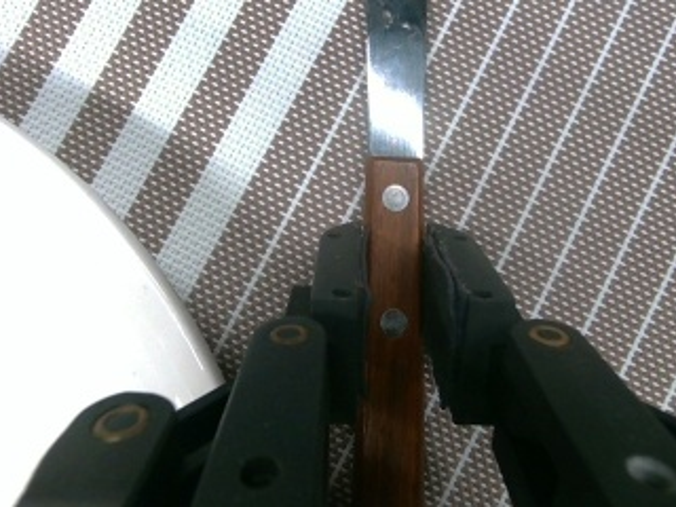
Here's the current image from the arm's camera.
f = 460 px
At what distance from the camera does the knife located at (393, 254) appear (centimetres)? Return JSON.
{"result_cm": 9.3}
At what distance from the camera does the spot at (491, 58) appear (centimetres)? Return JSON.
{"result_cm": 11.2}
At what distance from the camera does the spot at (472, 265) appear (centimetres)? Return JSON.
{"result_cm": 7.9}
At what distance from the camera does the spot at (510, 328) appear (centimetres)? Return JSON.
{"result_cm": 7.0}
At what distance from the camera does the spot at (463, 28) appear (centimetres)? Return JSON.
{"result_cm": 11.3}
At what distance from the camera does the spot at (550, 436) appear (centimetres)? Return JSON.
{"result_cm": 5.4}
